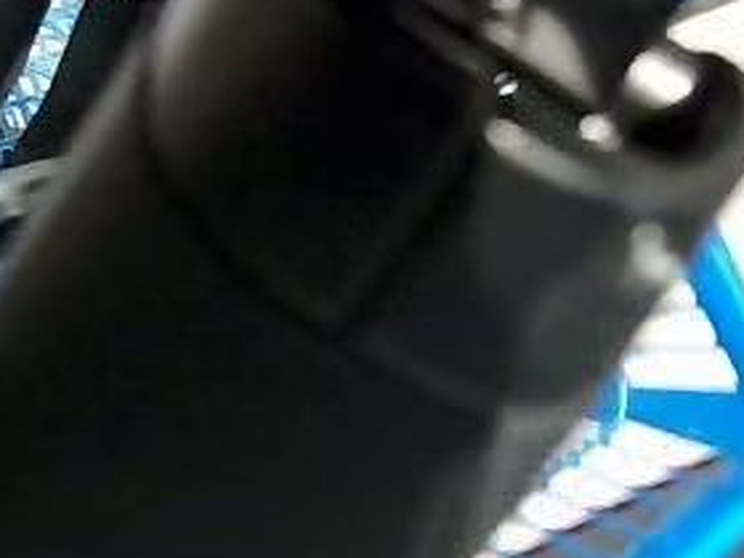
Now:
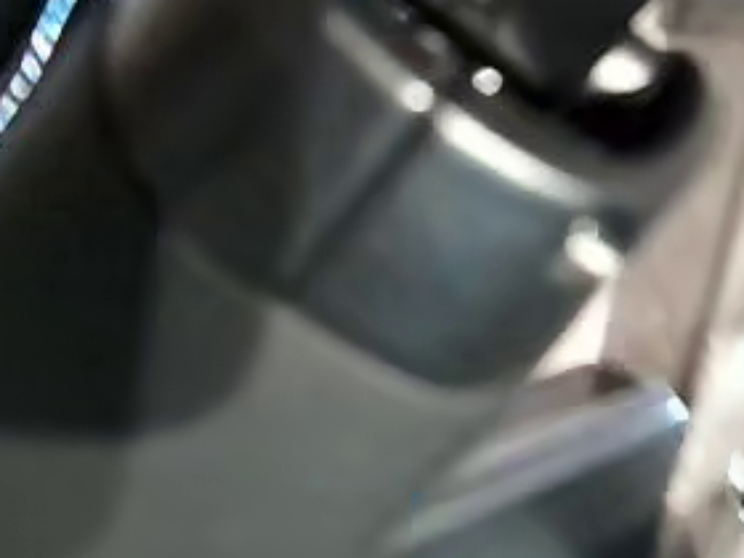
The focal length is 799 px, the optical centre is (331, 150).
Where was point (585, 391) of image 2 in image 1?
out of view
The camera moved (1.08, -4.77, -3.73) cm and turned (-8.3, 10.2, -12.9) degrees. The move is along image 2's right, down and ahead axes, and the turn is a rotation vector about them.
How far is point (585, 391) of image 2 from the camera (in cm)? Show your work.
In image 1: out of view, so can't triangulate
Depth ≈ 109.3 cm
